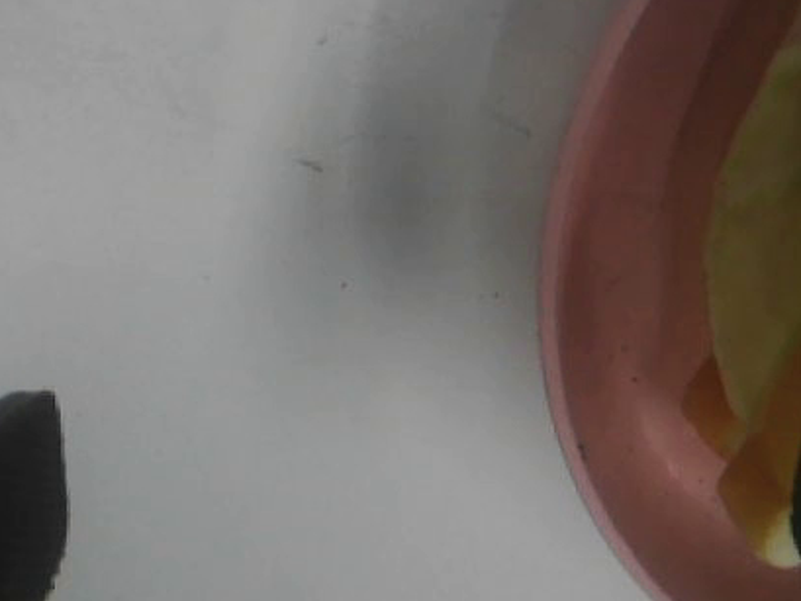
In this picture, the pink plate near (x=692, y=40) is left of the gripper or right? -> The answer is right.
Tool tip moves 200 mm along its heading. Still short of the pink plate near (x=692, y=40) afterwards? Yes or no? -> no
